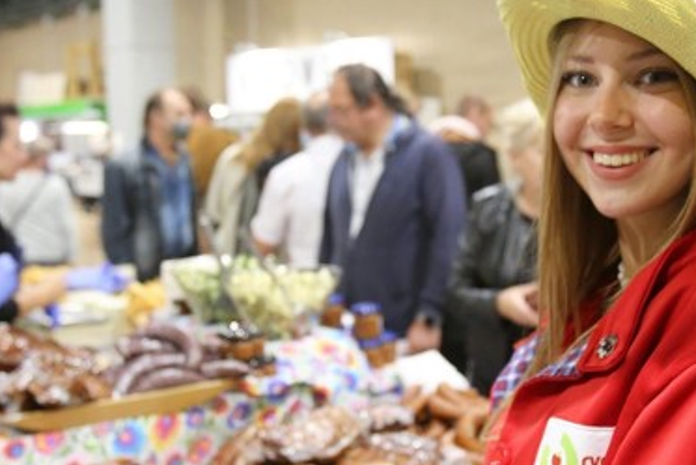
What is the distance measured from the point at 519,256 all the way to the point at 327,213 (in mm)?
1195

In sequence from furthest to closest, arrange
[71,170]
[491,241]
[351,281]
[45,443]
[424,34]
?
[71,170], [424,34], [351,281], [491,241], [45,443]

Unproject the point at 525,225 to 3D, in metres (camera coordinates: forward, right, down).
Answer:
(2.93, 0.58, -0.02)

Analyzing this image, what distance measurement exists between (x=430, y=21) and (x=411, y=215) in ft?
17.8

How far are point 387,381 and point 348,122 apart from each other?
132cm

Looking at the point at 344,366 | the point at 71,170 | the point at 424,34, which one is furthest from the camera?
the point at 71,170

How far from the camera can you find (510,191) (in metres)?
2.97

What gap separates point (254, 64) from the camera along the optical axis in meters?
9.73

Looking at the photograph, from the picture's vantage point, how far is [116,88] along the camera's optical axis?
30.7 feet

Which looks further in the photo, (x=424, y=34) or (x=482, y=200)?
(x=424, y=34)

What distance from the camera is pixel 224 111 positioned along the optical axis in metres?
10.9

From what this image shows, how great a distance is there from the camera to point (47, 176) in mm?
5384

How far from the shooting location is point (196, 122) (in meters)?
5.20

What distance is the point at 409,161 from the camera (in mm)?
3493

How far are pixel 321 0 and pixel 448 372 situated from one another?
308 inches

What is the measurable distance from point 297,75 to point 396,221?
593 cm

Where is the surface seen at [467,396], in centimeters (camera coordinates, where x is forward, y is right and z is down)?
(236, 31, 43)

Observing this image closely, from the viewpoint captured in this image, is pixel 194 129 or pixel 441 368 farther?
pixel 194 129

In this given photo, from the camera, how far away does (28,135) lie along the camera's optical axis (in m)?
12.5

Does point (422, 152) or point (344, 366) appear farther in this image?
point (422, 152)

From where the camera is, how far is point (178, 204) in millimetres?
4738

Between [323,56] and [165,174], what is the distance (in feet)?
14.3

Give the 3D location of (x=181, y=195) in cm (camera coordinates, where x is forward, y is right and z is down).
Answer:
(475, -85, -19)
